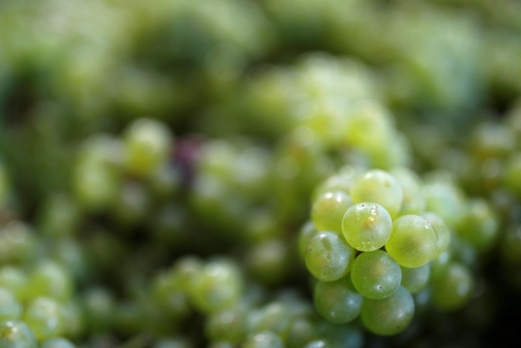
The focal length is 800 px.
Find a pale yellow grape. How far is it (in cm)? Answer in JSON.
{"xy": [412, 241], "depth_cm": 19.0}
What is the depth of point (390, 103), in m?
0.286
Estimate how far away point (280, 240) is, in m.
0.236
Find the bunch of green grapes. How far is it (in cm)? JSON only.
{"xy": [392, 246], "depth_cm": 19.3}
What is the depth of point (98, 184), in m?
0.248
